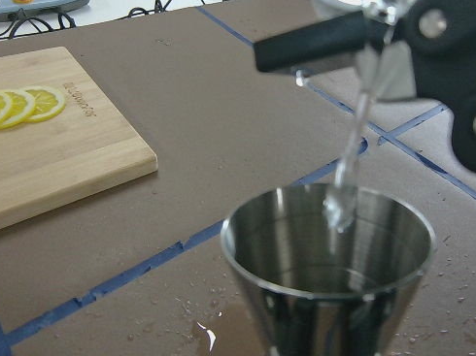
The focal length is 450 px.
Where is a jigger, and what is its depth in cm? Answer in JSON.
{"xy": [351, 307], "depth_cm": 15.8}
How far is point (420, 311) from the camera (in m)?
0.33
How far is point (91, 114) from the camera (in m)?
0.44
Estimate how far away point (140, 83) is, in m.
0.53
